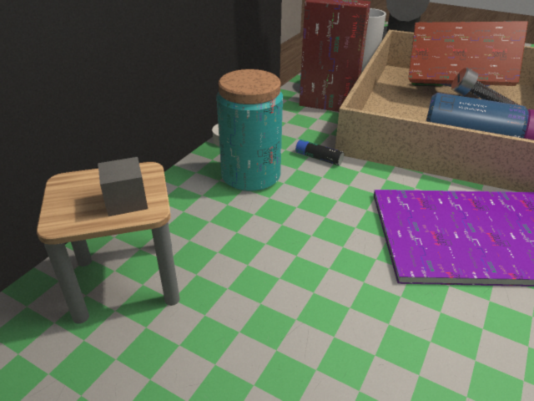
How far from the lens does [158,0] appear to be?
94.4 centimetres

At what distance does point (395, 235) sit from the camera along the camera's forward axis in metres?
0.534

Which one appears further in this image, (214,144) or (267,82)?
(214,144)

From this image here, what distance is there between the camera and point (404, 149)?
65.1cm

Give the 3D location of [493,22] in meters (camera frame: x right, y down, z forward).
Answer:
(0.371, -0.291, 0.755)

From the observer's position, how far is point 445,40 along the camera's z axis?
0.784 metres

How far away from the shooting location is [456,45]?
0.778 meters

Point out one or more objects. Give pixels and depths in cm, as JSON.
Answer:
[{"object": "box", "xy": [332, 51], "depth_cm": 75.5}]

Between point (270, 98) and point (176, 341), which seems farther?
point (270, 98)

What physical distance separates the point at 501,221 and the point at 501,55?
0.345 metres

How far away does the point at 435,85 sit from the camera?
894 millimetres

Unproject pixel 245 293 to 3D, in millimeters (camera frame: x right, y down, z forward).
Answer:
(-22, 96, 475)

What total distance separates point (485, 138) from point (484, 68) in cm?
22.9

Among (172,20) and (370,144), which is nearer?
(370,144)

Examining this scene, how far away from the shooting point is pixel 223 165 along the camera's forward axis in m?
0.614

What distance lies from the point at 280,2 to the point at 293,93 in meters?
0.644

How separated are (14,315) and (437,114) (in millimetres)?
587

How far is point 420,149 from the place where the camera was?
0.642 m
